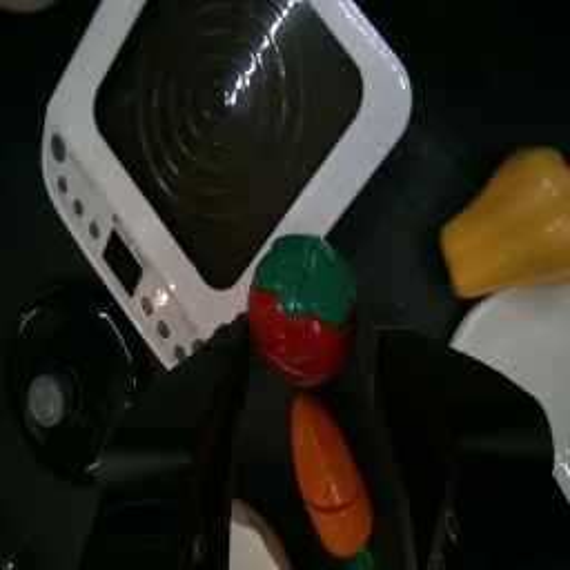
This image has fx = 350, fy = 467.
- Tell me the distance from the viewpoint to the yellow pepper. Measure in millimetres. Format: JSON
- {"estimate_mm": 157}
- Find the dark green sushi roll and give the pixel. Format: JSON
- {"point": null}
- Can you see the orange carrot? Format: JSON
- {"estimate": true}
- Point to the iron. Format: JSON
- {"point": null}
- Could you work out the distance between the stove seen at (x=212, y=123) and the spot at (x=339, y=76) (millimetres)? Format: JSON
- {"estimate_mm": 69}
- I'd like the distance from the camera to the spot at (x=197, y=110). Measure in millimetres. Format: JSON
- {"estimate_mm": 190}
